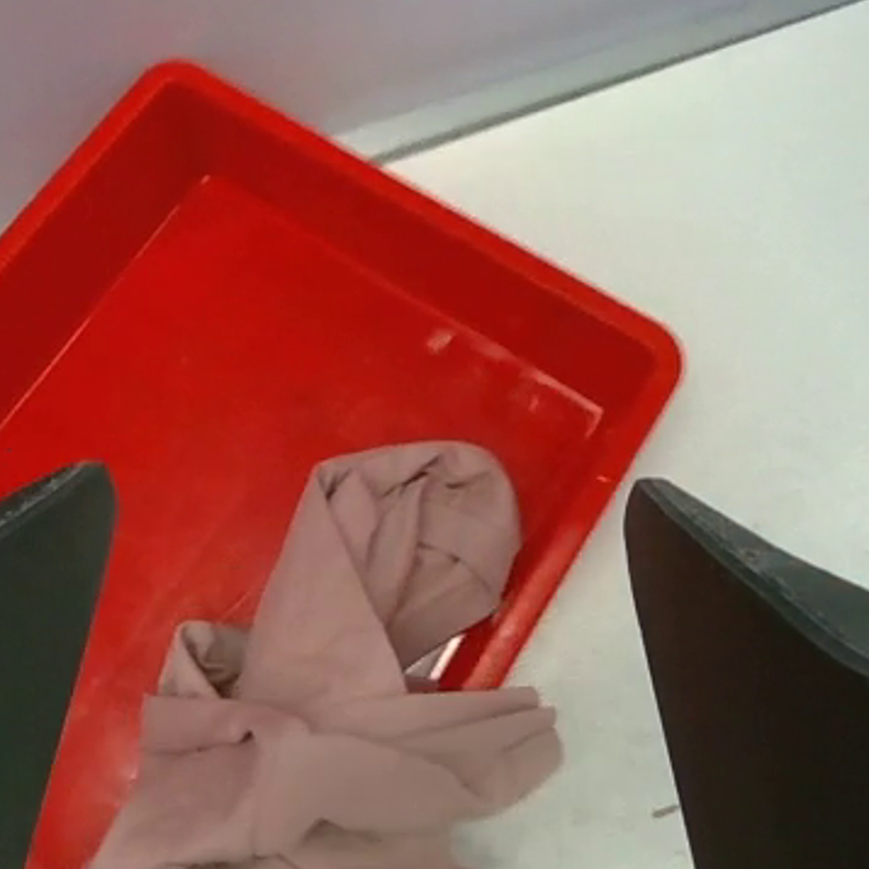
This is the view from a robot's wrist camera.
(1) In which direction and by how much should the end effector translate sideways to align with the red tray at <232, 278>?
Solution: 8.6 cm left
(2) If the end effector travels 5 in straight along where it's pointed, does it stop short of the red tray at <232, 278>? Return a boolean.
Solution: true
